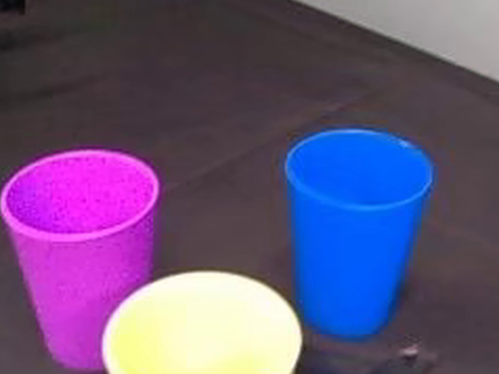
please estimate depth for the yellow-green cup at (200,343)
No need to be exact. 12 in.
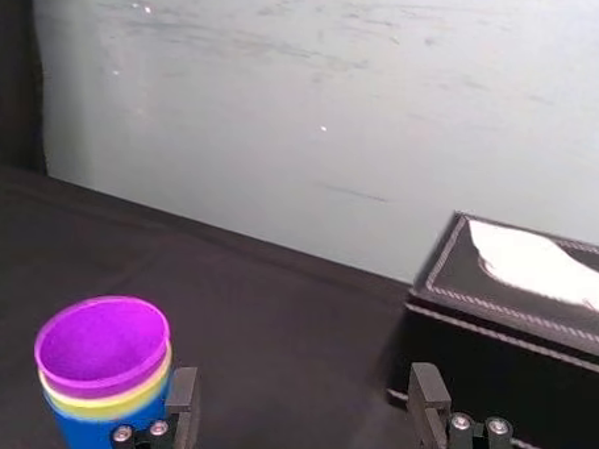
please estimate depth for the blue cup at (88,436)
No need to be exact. 10 in.
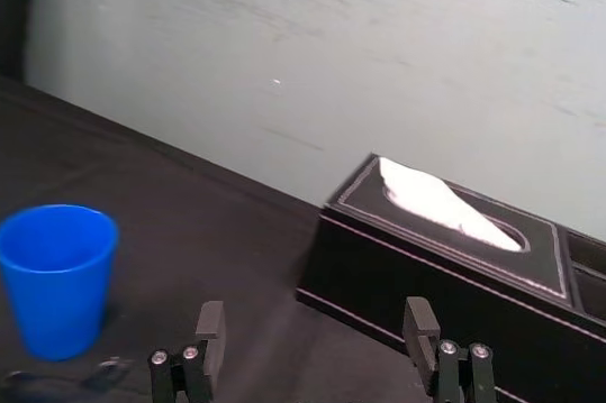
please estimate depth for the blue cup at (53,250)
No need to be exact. 11 in.
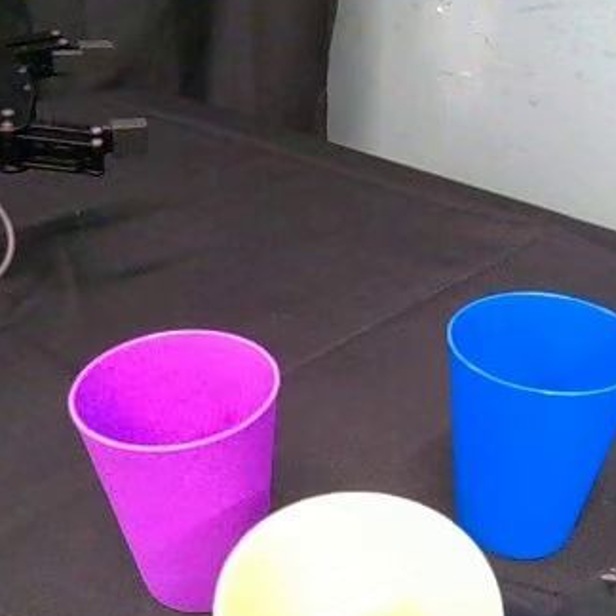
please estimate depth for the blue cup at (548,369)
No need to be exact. 11 in.
